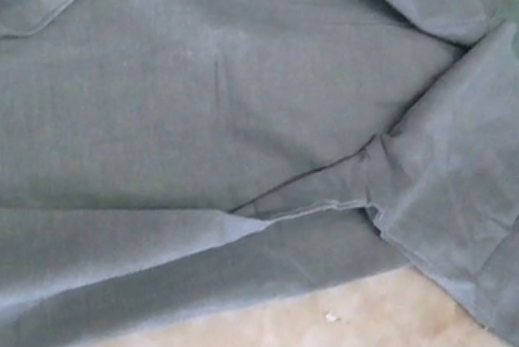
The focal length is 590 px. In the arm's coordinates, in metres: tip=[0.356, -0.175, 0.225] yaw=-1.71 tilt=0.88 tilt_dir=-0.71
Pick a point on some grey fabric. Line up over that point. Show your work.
Grey fabric: at (133, 90)
Where the gripper would land: (6, 261)
Error right in the picture ~ 0.055 m
Error up in the picture ~ 0.085 m
Picture right, in the arm's axes = (cos(yaw), sin(yaw)) = (cos(-1.71), sin(-1.71)) = (-0.139, -0.990)
Picture up, in the arm's axes = (-sin(yaw), cos(yaw)) = (0.990, -0.139)
Move = error right * picture right + error up * picture up = 0.055 * (-0.139, -0.990) + 0.085 * (0.990, -0.139) = (0.077, -0.066) m
Goal = tip + move = (0.356, -0.175) + (0.077, -0.066) = (0.433, -0.241) m
Length of the move = sqrt(0.077**2 + (-0.066)**2) = 0.101 m
Already lined up (within 0.02 m)? 0.101 >= 0.02, so no
